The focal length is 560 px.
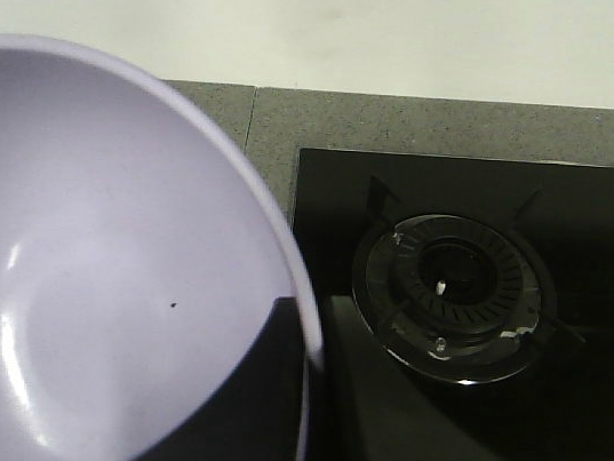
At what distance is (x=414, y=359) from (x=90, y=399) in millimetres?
328

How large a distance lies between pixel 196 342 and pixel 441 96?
1.874ft

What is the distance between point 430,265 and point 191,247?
0.354 meters

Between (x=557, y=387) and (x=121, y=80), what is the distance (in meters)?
0.429

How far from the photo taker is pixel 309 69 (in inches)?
25.40

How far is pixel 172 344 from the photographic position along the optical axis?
164 mm

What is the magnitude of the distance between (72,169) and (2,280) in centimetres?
4.1

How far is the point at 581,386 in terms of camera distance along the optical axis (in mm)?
452

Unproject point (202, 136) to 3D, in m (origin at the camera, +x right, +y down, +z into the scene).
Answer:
(-0.025, -0.023, 0.135)

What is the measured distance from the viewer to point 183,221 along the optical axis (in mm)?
157

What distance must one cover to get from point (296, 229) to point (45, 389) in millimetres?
380

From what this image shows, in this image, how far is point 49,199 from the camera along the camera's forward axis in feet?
0.535

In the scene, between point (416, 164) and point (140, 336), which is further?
point (416, 164)

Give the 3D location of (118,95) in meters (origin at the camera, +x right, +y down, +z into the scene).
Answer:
(-0.046, -0.033, 0.136)

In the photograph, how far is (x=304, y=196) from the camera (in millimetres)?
565

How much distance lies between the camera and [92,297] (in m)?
0.169

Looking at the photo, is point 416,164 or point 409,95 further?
point 409,95

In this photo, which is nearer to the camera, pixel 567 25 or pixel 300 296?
pixel 300 296

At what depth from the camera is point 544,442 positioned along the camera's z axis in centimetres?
42.6

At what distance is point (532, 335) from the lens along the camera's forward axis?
46.5cm

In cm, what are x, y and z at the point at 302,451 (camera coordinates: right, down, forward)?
(-0.1, 3.9, 10.5)

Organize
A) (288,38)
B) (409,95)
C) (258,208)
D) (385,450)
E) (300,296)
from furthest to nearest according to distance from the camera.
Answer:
1. (409,95)
2. (288,38)
3. (258,208)
4. (300,296)
5. (385,450)

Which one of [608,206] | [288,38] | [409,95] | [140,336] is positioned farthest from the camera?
[409,95]
